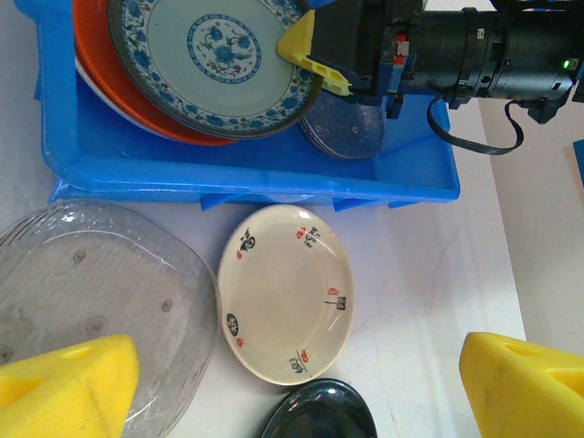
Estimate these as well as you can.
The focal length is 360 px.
When adding a border on one side to centre the blue bin @ column 122, row 163, which side is left without a border, left or right?

Right.

Would nudging the camera rightward bring the blue bin @ column 122, row 163 closer to the middle of the view?

No.

